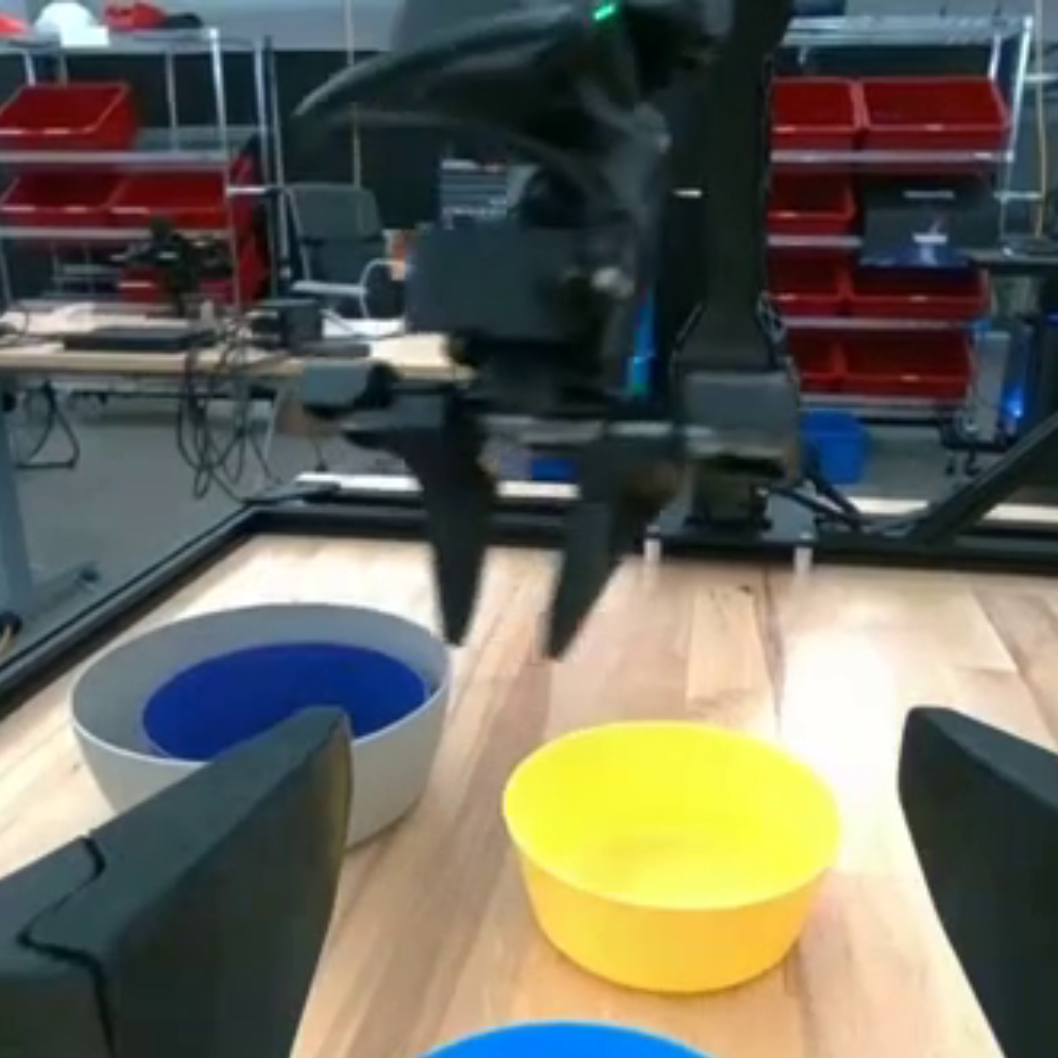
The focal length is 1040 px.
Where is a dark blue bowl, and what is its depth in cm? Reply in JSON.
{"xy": [231, 699], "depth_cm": 47.3}
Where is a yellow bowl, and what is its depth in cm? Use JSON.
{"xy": [670, 817], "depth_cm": 41.6}
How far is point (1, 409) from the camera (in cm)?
267.7
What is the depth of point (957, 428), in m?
3.71
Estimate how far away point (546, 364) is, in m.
0.35
